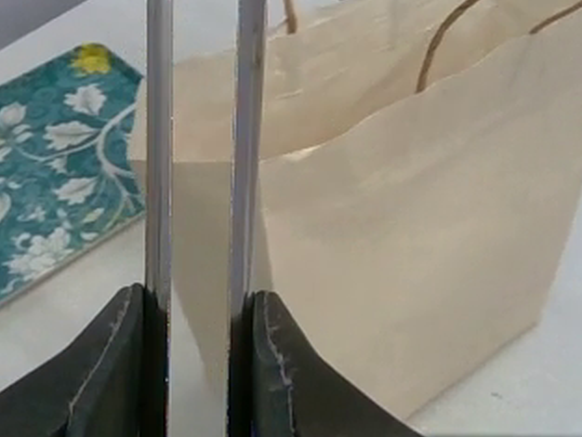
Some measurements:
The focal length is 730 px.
Query: Roughly how much farther back than the point at (322, 198) is the point at (13, 296)?
Result: Approximately 11.0 inches
Query: Which lies at a shorter distance from the camera: the point at (84, 313) or the point at (560, 21)?
Result: The point at (560, 21)
Query: Tell me how far into the scene the point at (387, 264) sits, measured from the camera.
Result: Approximately 16.4 inches
Query: Order the point at (19, 387) and the point at (80, 19) by distance to the camera: which is closest?
Result: The point at (19, 387)
